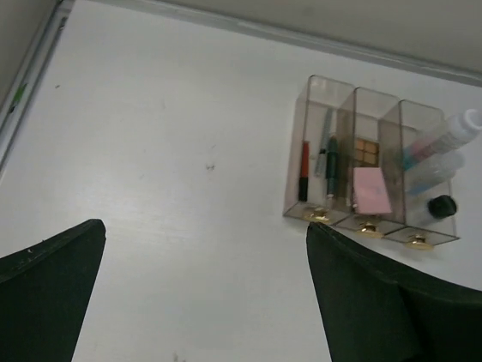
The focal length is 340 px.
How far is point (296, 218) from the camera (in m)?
0.501
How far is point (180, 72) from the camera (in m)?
0.572
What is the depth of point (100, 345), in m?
0.406
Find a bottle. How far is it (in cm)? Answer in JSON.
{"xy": [439, 168], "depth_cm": 45.2}
